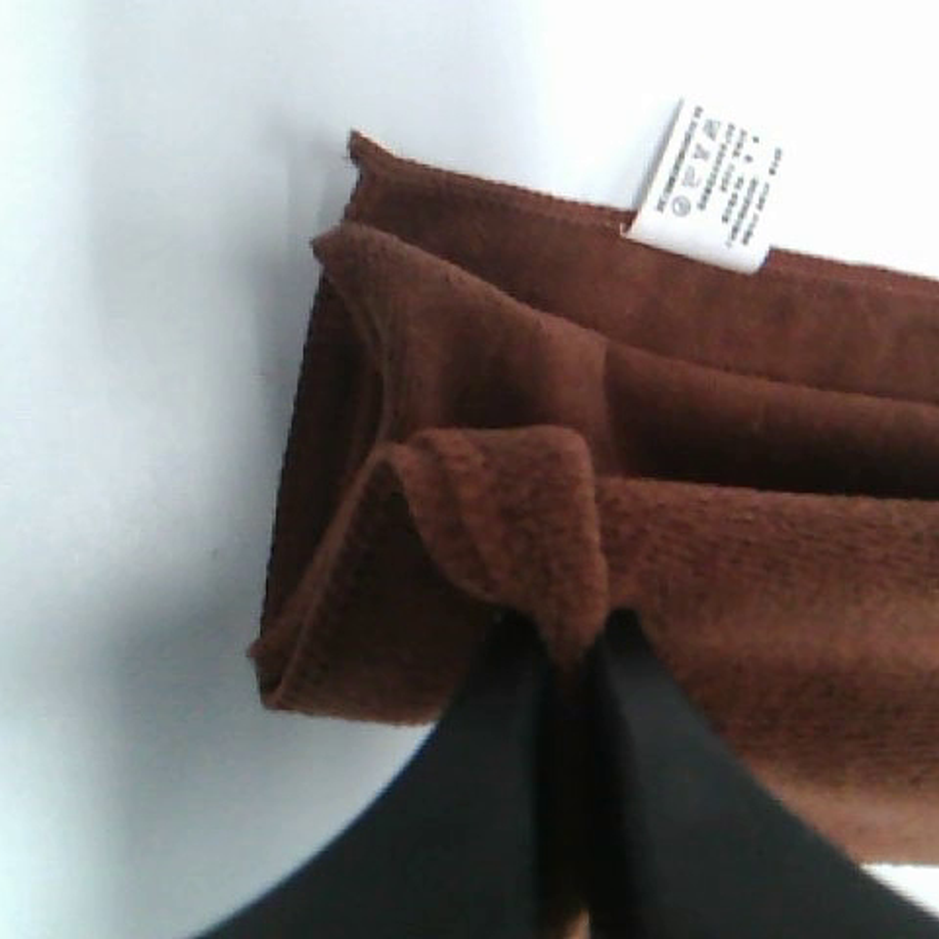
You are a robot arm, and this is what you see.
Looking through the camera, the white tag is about 0.19 m away.
